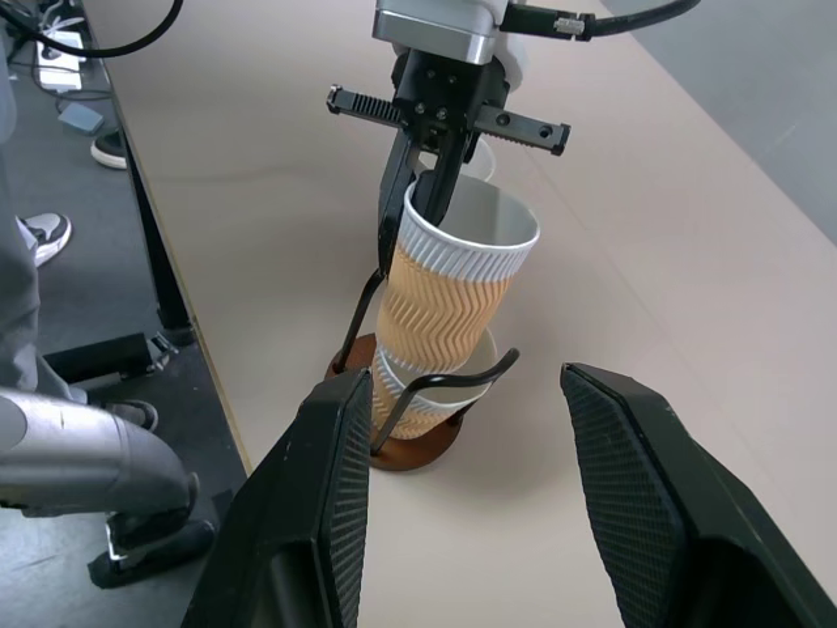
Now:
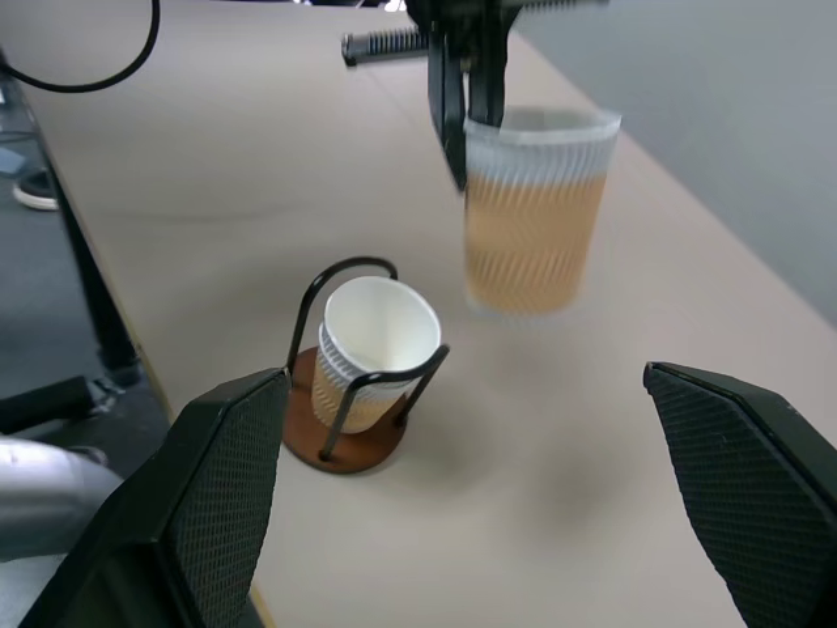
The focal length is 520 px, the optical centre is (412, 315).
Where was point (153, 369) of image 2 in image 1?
[205, 342]
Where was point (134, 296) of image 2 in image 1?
[190, 267]
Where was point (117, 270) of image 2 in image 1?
[175, 239]
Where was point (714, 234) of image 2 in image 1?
[812, 242]
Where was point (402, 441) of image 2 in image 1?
[452, 444]
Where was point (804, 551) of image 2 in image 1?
on the gripper
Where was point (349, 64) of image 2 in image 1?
moved
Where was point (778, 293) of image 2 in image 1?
out of view
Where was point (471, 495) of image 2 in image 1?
[522, 508]
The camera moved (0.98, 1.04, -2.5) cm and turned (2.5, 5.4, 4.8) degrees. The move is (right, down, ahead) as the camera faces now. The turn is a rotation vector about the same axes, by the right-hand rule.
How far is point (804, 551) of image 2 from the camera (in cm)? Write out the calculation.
Match in image 1: it moves with the camera, so can't triangulate
Depth by eye ≈ 6.3 cm
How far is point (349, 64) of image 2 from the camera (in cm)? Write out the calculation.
Match in image 1: it moved, so can't triangulate
Depth by eye ≈ 25.7 cm
